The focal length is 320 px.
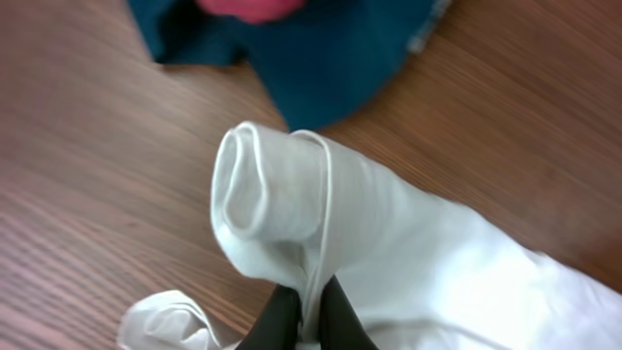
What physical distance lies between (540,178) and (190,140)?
28.2 cm

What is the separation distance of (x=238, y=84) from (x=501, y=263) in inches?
9.32

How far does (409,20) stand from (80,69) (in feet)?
0.696

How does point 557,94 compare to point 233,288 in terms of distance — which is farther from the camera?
point 557,94

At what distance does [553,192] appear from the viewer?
0.867 feet

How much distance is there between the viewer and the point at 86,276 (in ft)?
0.694

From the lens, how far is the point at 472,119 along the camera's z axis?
0.826 feet

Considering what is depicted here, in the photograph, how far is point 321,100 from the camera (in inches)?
7.82

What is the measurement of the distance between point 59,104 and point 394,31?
0.218 metres

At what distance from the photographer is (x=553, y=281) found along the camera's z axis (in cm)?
24.9

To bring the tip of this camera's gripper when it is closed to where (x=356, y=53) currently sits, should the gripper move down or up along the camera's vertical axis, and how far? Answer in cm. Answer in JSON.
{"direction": "up", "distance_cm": 10.2}

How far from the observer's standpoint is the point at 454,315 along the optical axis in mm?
232

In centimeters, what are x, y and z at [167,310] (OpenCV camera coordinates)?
(-10.1, 9.5, 21.9)

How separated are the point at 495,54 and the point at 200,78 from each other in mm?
231

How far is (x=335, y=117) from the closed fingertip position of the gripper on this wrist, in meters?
0.133

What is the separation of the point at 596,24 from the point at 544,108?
0.087m

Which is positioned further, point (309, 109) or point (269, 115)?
point (269, 115)

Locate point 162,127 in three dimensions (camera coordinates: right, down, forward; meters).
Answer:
(-0.103, -0.033, 0.217)

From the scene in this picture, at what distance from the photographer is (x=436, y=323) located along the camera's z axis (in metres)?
0.228

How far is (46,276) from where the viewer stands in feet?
0.682

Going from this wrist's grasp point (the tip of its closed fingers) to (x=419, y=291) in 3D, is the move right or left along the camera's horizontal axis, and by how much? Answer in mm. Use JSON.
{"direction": "right", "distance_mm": 77}

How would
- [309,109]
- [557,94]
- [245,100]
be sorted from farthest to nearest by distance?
1. [557,94]
2. [245,100]
3. [309,109]

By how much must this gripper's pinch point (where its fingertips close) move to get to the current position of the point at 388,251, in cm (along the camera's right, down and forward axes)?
(5.1, 1.6, 11.1)

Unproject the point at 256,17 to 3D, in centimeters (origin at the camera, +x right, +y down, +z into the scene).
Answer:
(-2.4, -6.9, 13.8)

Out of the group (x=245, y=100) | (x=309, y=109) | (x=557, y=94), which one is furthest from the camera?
(x=557, y=94)

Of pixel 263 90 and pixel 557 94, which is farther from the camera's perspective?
pixel 557 94

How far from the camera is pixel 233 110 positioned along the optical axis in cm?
22.4
